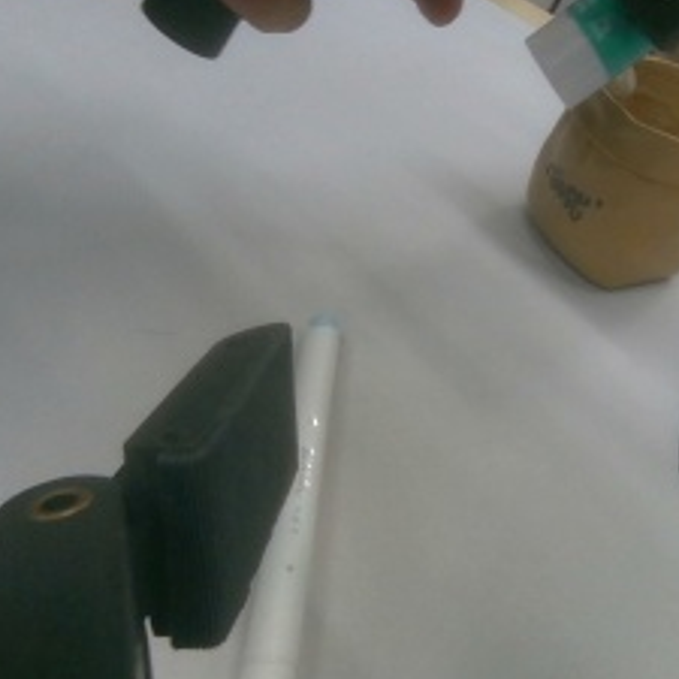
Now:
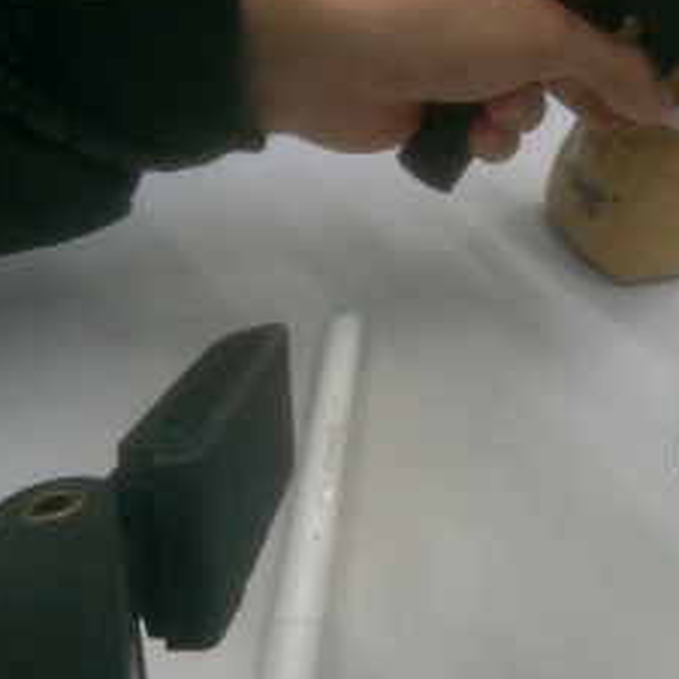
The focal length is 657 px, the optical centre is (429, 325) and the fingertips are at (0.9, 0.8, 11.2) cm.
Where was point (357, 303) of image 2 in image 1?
[334, 312]
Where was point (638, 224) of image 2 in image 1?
[621, 229]
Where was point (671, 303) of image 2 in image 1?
[656, 307]
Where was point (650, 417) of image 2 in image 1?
[639, 421]
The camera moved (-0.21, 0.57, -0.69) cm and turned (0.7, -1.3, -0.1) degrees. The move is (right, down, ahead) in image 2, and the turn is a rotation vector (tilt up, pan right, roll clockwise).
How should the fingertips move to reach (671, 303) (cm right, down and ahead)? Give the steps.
In image 1: (656, 307)
Lens distortion: small
Without the rotation = (656, 307) rotated by (-0.7, 1.3, 0.1) degrees = (673, 315)
Shift in y = 315 - 303 = 12 px
Pixels from centre = 315 - 325 = -10 px
Depth = (focal length × move down - pixels from centre × move ahead) / shift = (657 × 0.57 - (-10) × (-0.69)) / 12 = (374.49 - 6.9) / 12 = 367.59 / 12 = 30.6 cm
Right of the camera = (x - centre x) × depth / focal length = (671 - 429) × 30.6 / 657 = 11.3 cm
Down from the camera = (y - centre y) × depth / focal length = (303 - 325) × 30.6 / 657 = -1.0 cm
Offset = (right, down, depth) - fingertips = (11.3, -1.0, 30.6) - (0.9, 0.8, 11.2) = (10.4, -1.8, 19.4) cm
Would the fingertips close on that exact spot? no
